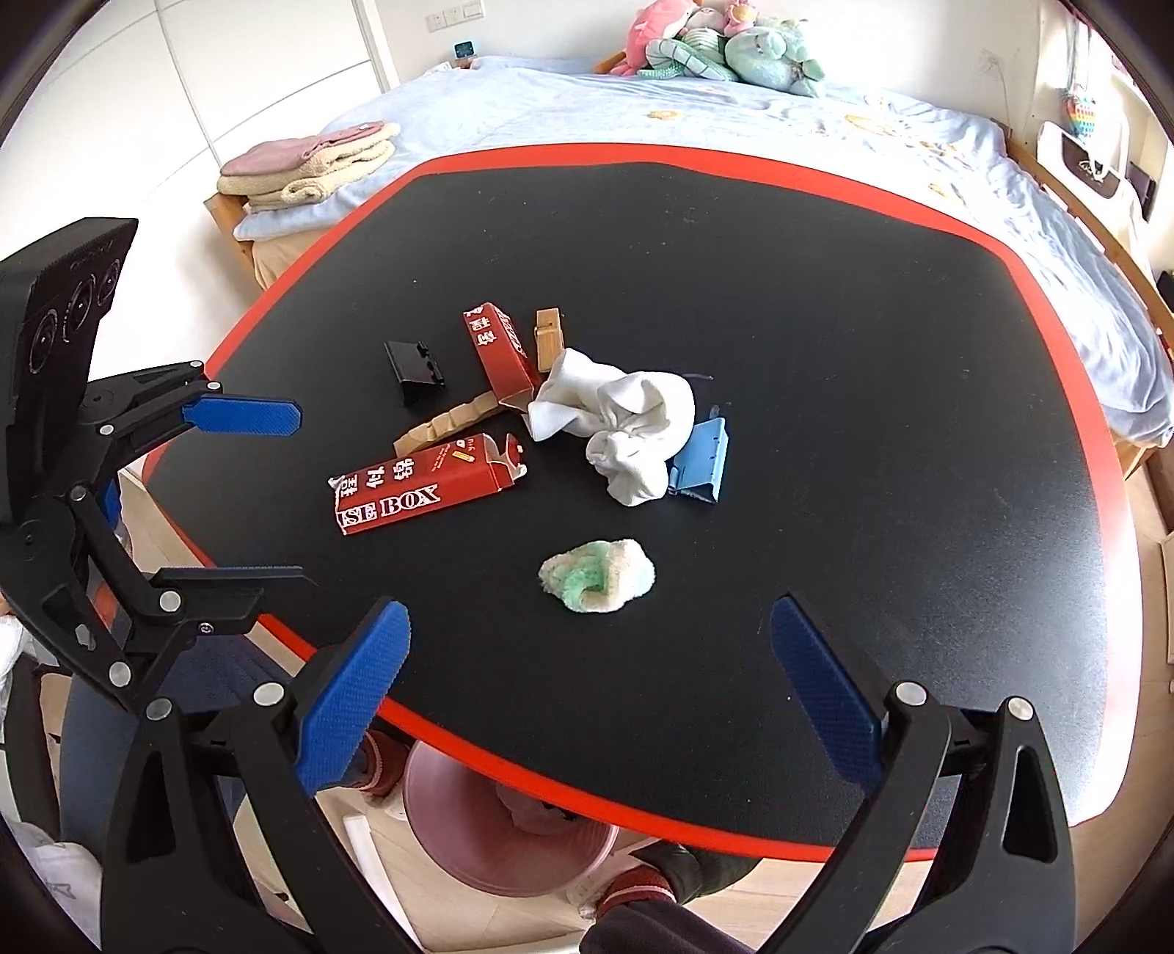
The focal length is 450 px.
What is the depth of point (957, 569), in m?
0.139
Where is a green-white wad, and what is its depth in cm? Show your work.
Position in the image: (599, 573)
Endpoints: (552, 595), (648, 559)
Size in the image = √((648 − 552)² + (595 − 559)²) = 103 px
Actual size ≈ 3.5 cm
Depth = focal length × actual size ÷ size in the image = 450 × 3.5 ÷ 103 = 15.3 cm
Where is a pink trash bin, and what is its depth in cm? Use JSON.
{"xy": [507, 830], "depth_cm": 42.6}
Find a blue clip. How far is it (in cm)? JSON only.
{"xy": [701, 459], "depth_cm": 16.8}
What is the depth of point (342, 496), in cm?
18.0
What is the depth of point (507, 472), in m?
0.182
